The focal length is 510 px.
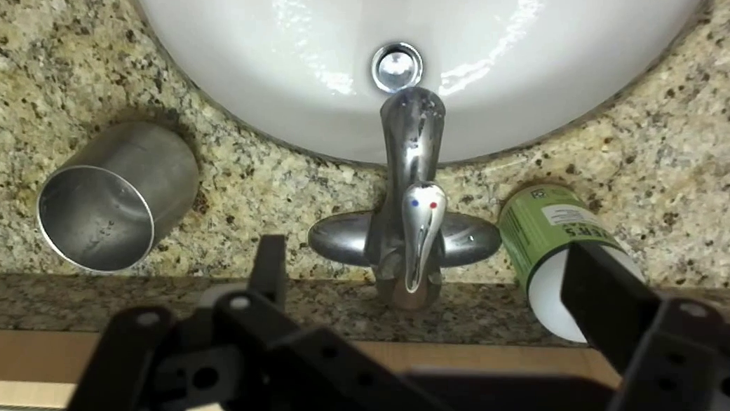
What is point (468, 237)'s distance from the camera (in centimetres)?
42.8

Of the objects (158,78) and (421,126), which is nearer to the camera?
(421,126)

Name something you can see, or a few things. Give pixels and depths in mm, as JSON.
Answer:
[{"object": "small faucet", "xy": [413, 132], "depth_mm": 327}, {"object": "grey metal cup", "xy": [156, 165], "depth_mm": 348}, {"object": "chrome faucet handle", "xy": [423, 222], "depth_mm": 321}, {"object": "green soap bottle", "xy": [552, 229], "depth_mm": 347}, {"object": "sink", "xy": [279, 46], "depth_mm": 400}]

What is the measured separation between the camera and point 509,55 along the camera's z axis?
397 millimetres

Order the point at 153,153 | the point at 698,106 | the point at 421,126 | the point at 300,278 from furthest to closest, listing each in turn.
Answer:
the point at 300,278
the point at 698,106
the point at 153,153
the point at 421,126

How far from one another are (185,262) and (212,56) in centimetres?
19.0

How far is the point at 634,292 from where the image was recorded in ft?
0.43

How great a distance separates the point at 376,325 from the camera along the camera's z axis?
0.41 m

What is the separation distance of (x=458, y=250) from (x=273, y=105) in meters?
0.20

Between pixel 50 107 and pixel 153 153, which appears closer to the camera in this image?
pixel 153 153

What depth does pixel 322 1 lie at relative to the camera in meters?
0.38

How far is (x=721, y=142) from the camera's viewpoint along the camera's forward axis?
0.40 meters

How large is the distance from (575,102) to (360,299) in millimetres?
232

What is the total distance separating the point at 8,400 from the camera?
1.148 feet

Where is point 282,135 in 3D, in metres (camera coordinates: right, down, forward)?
(-0.069, -0.060, 0.429)

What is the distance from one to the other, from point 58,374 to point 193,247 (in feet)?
0.48

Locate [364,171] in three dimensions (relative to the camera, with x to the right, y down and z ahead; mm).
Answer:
(-1, -28, 425)

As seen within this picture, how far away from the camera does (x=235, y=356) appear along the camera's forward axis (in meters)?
0.11
